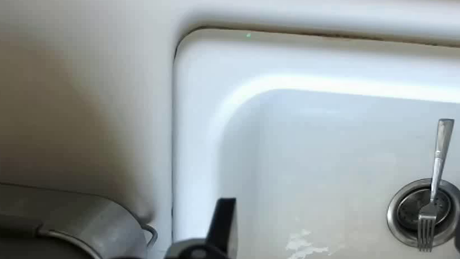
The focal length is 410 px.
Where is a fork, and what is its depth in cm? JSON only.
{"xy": [428, 211], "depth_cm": 59.2}
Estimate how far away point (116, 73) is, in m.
0.368
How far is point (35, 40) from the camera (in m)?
0.364
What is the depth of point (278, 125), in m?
0.544
